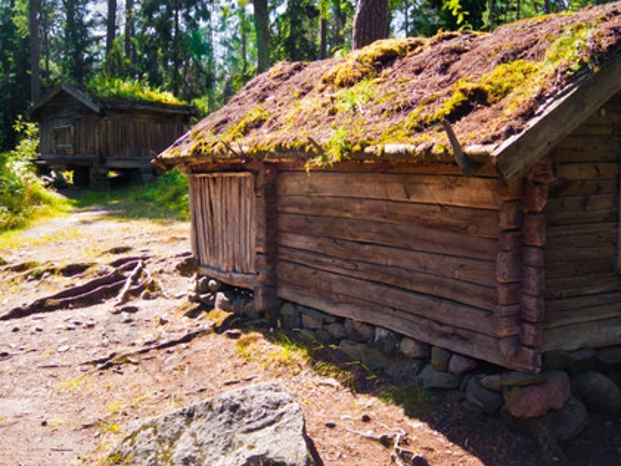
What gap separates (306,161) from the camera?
25.5ft

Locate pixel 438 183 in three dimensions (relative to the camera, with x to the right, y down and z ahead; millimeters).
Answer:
(1249, -482, 6306)

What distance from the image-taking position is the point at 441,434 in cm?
600

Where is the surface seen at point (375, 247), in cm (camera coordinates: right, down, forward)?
(72, 15, 725)

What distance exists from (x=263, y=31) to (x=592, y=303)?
17.4 m

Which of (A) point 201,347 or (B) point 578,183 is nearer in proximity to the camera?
(B) point 578,183

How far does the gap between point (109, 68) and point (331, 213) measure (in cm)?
2502

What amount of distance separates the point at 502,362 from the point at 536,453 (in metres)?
0.82

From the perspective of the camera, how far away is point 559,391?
5.78 m

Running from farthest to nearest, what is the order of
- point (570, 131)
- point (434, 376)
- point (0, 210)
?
point (0, 210) > point (434, 376) > point (570, 131)

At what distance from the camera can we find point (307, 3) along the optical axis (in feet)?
97.2

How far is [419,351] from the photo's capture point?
6.79 meters

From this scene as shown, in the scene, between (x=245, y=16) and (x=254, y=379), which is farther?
(x=245, y=16)

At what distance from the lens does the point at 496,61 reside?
6.57 meters

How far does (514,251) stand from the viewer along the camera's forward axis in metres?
5.69

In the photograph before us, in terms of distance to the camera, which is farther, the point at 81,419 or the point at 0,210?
the point at 0,210

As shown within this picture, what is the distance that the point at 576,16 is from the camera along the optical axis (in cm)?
654

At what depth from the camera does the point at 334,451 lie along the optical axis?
5822mm

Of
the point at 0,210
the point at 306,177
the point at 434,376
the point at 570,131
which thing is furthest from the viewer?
the point at 0,210

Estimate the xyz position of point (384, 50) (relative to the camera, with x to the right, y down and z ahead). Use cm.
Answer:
(99, -243, 862)

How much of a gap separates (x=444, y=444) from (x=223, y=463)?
197 centimetres

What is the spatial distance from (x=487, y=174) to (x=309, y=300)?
3.56m

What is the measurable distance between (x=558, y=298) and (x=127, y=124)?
849 inches
